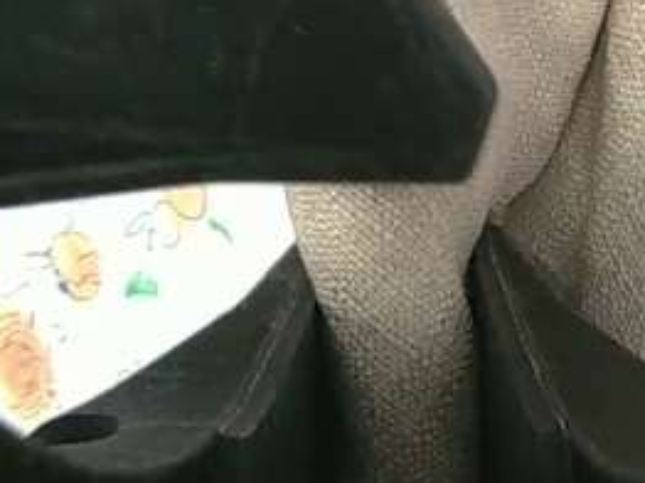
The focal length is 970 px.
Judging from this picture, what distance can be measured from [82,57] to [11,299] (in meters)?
0.181

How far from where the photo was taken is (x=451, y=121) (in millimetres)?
94

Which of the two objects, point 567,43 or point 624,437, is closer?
point 624,437

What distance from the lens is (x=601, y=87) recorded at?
0.132 m

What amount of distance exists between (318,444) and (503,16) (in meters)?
0.057

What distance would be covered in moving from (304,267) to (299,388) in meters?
0.024

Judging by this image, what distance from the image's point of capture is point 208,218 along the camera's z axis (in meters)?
0.199

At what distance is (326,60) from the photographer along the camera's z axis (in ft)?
0.286

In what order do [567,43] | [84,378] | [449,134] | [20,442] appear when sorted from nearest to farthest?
[20,442] < [449,134] < [567,43] < [84,378]

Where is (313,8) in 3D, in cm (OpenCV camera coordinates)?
(-0.1, -2.0, 8.4)

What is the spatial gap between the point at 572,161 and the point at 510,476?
5.6 centimetres

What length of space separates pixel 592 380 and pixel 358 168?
0.030 m

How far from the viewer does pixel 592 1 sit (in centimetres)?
12.4

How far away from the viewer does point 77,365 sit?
237 millimetres

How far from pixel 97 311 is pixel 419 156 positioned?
0.148 m

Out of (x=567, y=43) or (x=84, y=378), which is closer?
(x=567, y=43)

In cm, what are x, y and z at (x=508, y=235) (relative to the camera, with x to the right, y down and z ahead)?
(2.8, -0.1, 14.6)

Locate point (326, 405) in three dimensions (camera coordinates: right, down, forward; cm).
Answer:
(0.1, 1.9, 12.1)

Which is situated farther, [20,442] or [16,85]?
[16,85]

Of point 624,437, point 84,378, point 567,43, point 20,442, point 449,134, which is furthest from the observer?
point 84,378

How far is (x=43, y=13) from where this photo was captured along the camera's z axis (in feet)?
0.266

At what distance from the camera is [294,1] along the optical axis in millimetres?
83

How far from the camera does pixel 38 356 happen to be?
248 millimetres
